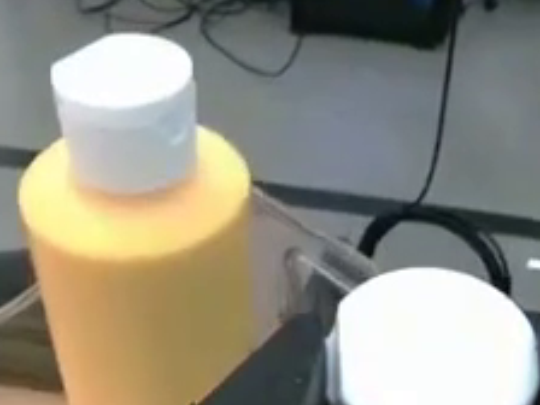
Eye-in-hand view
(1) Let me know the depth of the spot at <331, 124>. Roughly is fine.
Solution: 193 centimetres.
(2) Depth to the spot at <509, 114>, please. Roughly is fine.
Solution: 196 centimetres.
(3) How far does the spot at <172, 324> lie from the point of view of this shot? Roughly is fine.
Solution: 17 centimetres.
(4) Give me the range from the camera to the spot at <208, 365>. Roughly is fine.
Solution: 19 centimetres.
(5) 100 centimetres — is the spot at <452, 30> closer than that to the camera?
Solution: No.
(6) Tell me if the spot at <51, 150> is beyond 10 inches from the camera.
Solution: No.
